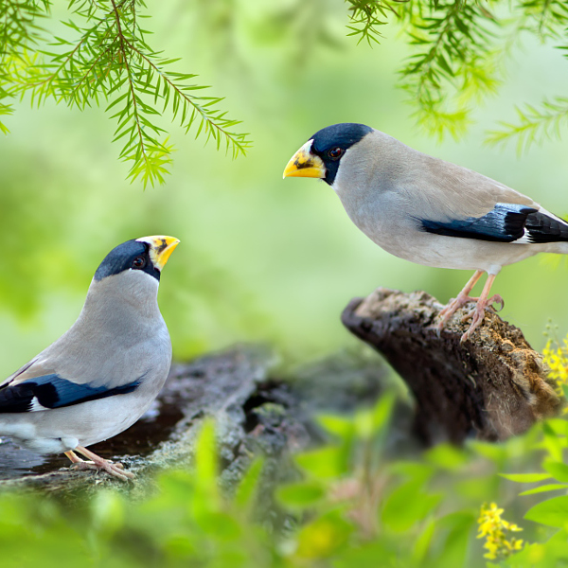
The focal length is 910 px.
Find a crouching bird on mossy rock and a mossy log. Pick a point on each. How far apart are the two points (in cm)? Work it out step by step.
Crouching bird on mossy rock: at (446, 211), depth ≈ 50.0 cm
Mossy log: at (455, 367), depth ≈ 51.1 cm
Difference across the image ≈ 8.7 cm
Depth difference = 51.1 - 50.0 = 1.1 cm
Distance = √(difference across the image² + depth difference²) = √(8.7² + 1.1²) = 8.8 cm
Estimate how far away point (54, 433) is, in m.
0.477
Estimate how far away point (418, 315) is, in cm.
52.8
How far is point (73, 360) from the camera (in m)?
0.489
